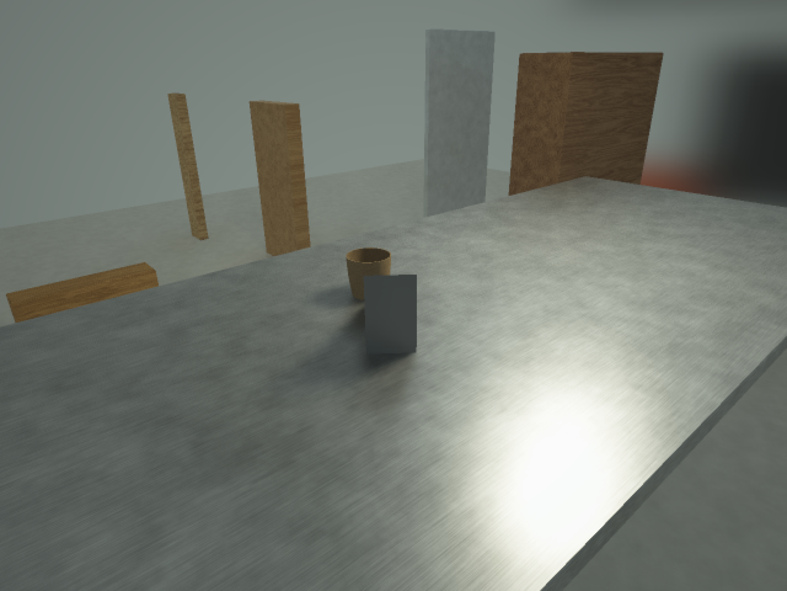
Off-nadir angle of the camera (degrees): 66°
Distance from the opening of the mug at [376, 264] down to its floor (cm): 6.9 cm
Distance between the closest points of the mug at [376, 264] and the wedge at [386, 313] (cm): 1.2 cm
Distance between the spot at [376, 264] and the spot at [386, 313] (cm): 17.9 cm
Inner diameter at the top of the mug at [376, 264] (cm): 7.5 cm
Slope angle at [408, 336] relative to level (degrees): 90°
